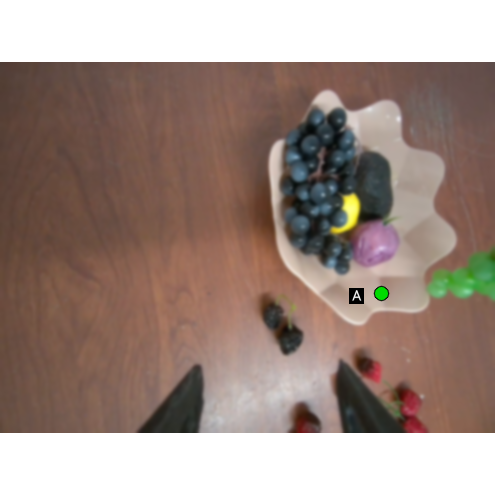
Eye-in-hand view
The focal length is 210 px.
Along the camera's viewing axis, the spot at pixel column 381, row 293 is 0.255 metres out.
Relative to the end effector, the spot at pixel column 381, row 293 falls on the right.
